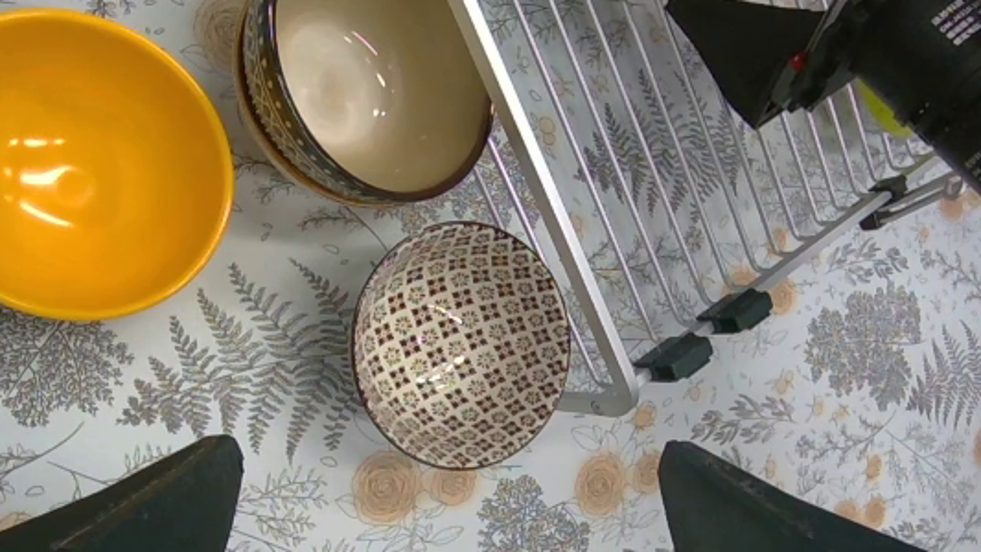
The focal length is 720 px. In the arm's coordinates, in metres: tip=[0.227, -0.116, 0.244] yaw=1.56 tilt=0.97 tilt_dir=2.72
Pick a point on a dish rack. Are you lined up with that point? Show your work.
Dish rack: at (667, 212)
Where the gripper would land if lowered straight down: (214, 396)
Offset right in the picture ≈ 0.281 m
Offset up in the picture ≈ 0.115 m
Picture right, in the arm's axes = (cos(yaw), sin(yaw)) = (cos(1.56), sin(1.56)) = (0.011, 1.000)
Picture up, in the arm's axes = (-sin(yaw), cos(yaw)) = (-1.000, 0.011)
Move = offset right × picture right + offset up × picture up = 0.281 × (0.011, 1.000) + 0.115 × (-1.000, 0.011) = (-0.112, 0.282) m
Goal = tip + move = (0.227, -0.116) + (-0.112, 0.282) = (0.115, 0.166) m
Distance to move = √((-0.112)² + 0.282²) = 0.303 m
Lined up (within 0.02 m)? 0.303 ≥ 0.02, so no
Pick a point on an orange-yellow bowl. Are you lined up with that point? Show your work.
Orange-yellow bowl: at (61, 159)
Where the gripper would land if lowered straight down: (214, 396)
Offset right in the picture ≈ -0.066 m
Offset up in the picture ≈ 0.098 m
Picture right, in the arm's axes = (cos(yaw), sin(yaw)) = (cos(1.56), sin(1.56)) = (0.011, 1.000)
Picture up, in the arm's axes = (-sin(yaw), cos(yaw)) = (-1.000, 0.011)
Move = offset right × picture right + offset up × picture up = -0.066 × (0.011, 1.000) + 0.098 × (-1.000, 0.011) = (-0.099, -0.065) m
Goal = tip + move = (0.227, -0.116) + (-0.099, -0.065) = (0.128, -0.181) m
Distance to move = √((-0.099)² + (-0.065)²) = 0.118 m
Lined up (within 0.02 m)? 0.118 ≥ 0.02, so no
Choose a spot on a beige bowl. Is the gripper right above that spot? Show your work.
Beige bowl: at (459, 343)
Where the gripper would land if lowered straight down: (214, 396)
Offset right in the picture ≈ 0.125 m
Offset up in the picture ≈ 0.027 m
Picture right, in the arm's axes = (cos(yaw), sin(yaw)) = (cos(1.56), sin(1.56)) = (0.011, 1.000)
Picture up, in the arm's axes = (-sin(yaw), cos(yaw)) = (-1.000, 0.011)
Move = offset right × picture right + offset up × picture up = 0.125 × (0.011, 1.000) + 0.027 × (-1.000, 0.011) = (-0.026, 0.125) m
Goal = tip + move = (0.227, -0.116) + (-0.026, 0.125) = (0.201, 0.009) m
Distance to move = √((-0.026)² + 0.125²) = 0.128 m
Lined up (within 0.02 m)? 0.128 ≥ 0.02, so no
